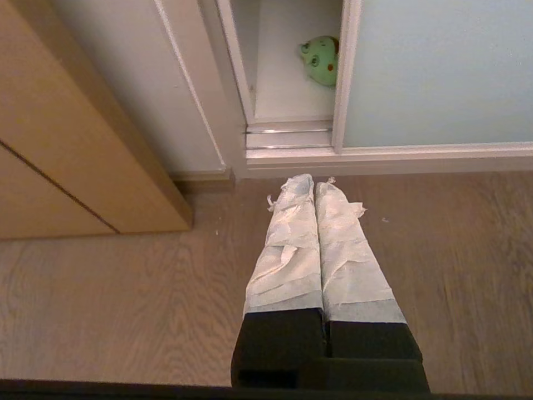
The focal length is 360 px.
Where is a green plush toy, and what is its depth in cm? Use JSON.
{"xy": [321, 59], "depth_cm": 77.2}
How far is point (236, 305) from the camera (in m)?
0.73
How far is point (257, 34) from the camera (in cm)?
90.6
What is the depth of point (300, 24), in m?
0.94
